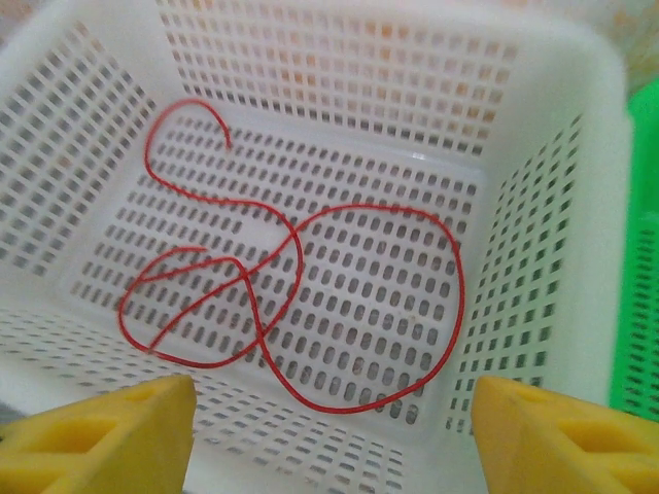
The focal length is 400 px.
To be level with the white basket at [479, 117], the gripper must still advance 20.7 centimetres.
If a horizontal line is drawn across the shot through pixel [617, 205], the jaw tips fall below it.
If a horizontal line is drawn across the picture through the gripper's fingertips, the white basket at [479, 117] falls above it.
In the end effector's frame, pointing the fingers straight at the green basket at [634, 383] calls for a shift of 17.1 centimetres right and 9.9 centimetres down.
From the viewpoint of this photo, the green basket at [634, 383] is 22.7 centimetres away.
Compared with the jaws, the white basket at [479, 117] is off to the right.
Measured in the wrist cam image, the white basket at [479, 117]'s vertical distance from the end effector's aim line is 3.1 centimetres up.
